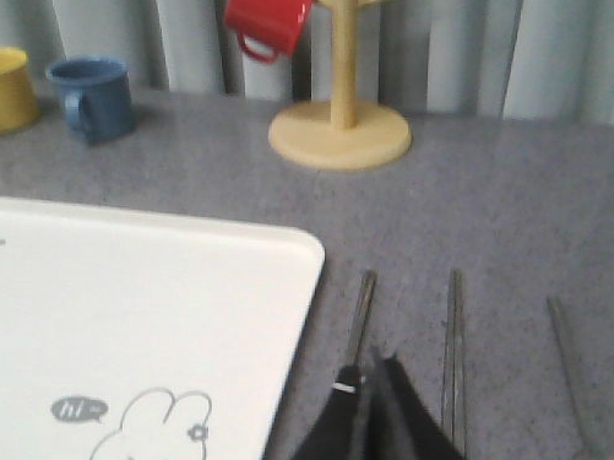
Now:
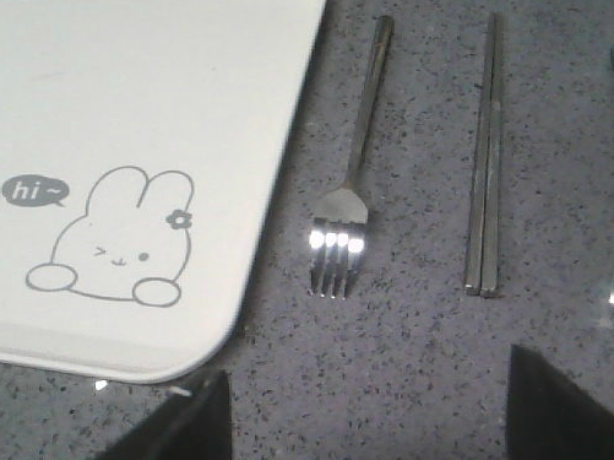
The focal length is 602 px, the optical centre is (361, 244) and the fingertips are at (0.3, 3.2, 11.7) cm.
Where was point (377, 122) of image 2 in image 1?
[363, 351]
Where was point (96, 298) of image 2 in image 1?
out of view
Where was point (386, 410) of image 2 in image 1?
out of view
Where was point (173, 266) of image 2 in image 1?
out of view
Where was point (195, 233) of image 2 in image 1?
[210, 444]
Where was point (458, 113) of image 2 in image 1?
[429, 344]
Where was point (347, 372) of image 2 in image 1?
out of view
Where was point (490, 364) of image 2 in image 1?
out of view
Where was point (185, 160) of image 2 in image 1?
[206, 383]
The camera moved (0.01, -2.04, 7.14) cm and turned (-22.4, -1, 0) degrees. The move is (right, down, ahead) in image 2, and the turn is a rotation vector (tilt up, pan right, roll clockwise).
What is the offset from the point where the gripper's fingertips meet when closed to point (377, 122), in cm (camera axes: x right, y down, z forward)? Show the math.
In image 1: (363, 351)
Lens distortion: small, but the shift is too small to rely on once the turn is undone
Estimated depth ≈ 31.7 cm
Right of the camera = (x - centre x) * depth / focal length = (377 - 361) * 31.7 / 602 = 0.8 cm
Down from the camera = (y - centre y) * depth / focal length = (122 - 244) * 31.7 / 602 = -6.4 cm
From the fingertips = (right, down, depth) - fingertips = (0.8, -6.4, 31.7) - (0.3, 3.2, 11.7) = (0.5, -9.6, 20.0) cm
Is that point where the fingertips would close? no
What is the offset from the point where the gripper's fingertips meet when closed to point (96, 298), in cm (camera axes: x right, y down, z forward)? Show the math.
In image 1: out of view, so can't triangulate
Estimated depth ≈ 26.2 cm
Right of the camera = (x - centre x) * depth / focal length = (96 - 361) * 26.2 / 602 = -11.5 cm
Down from the camera = (y - centre y) * depth / focal length = (298 - 244) * 26.2 / 602 = 2.4 cm
From the fingertips = (right, down, depth) - fingertips = (-11.5, 2.4, 26.2) - (0.3, 3.2, 11.7) = (-11.8, -0.8, 14.5) cm
Is that point where the fingertips would close? no
